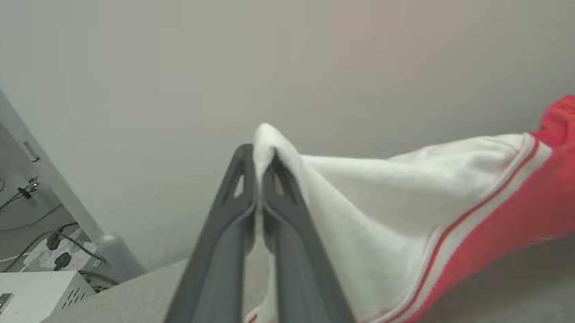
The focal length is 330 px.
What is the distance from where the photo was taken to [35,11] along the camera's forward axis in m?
0.343

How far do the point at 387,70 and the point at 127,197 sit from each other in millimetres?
456

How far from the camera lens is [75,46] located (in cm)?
37.7

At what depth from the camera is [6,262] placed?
95.3 cm

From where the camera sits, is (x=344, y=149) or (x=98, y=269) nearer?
(x=344, y=149)

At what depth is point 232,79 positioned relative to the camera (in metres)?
0.450

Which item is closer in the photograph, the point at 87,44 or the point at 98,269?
the point at 87,44

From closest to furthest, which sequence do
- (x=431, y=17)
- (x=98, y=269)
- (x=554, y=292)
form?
(x=554, y=292)
(x=431, y=17)
(x=98, y=269)

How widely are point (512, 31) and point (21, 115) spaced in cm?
71.8

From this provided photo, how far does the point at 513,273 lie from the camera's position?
0.870 feet

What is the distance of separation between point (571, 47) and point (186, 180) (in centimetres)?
64.9

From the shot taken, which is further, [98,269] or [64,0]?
[98,269]

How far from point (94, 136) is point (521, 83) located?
0.673m

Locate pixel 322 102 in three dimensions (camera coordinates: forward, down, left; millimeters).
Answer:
(504, -90, -52)

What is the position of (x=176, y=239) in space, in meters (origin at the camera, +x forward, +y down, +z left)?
(0.605, 0.142, 0.203)

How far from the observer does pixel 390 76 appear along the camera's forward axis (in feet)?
1.659

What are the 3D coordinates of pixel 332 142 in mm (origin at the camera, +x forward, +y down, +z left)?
(551, -32, -73)

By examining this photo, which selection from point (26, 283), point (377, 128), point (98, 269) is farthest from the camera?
point (98, 269)

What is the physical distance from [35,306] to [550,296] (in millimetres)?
758

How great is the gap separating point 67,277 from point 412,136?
706 mm

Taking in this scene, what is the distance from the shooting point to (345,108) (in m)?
0.520

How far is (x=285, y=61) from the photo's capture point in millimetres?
454

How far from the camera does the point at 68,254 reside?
88.5 centimetres
